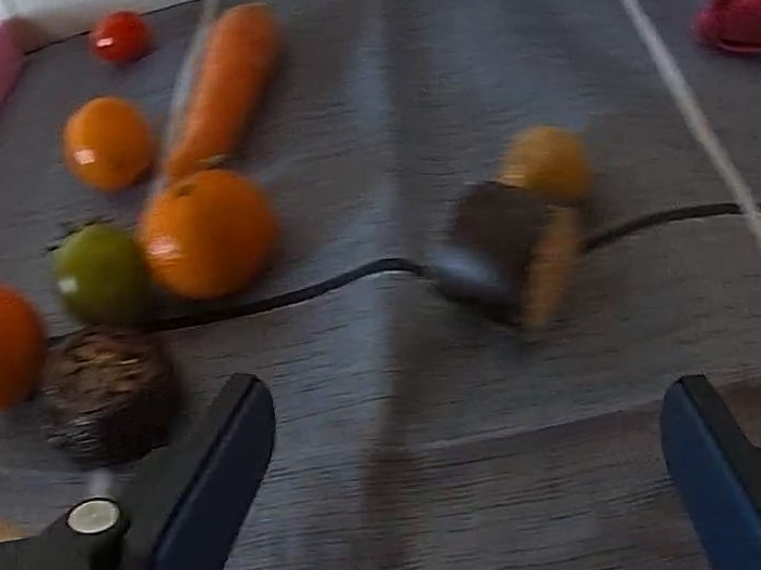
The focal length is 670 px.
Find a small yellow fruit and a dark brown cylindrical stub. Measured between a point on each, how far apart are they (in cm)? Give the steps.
Small yellow fruit: at (549, 162), depth ≈ 18.3 cm
Dark brown cylindrical stub: at (508, 250), depth ≈ 15.0 cm
Offset across the image ≈ 2.6 cm
Depth offset = 18.3 - 15.0 = 3.3 cm
Straight-line distance = sqrt(offset across the image^2 + depth offset^2) = sqrt(2.6^2 + 3.3^2) = 4.2 cm
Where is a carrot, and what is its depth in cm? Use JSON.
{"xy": [243, 44], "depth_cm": 24.5}
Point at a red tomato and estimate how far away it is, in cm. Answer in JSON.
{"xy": [122, 35], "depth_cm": 28.4}
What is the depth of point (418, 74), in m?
0.250
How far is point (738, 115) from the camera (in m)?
0.214
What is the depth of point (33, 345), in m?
0.165
